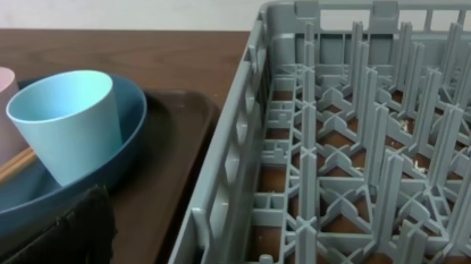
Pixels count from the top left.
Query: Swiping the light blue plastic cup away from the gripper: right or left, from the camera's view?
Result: left
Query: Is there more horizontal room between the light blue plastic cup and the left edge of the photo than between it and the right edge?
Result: no
